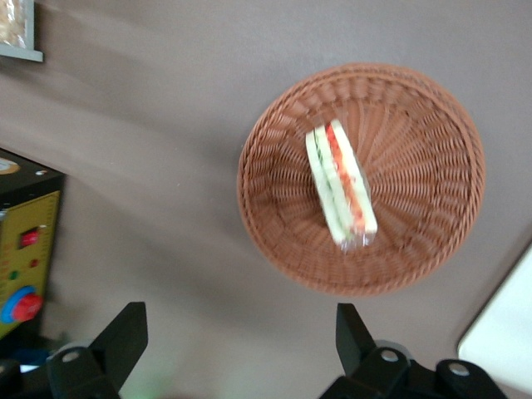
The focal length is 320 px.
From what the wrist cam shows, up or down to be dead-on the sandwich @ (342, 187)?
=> Up
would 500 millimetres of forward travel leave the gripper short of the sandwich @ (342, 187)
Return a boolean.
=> False
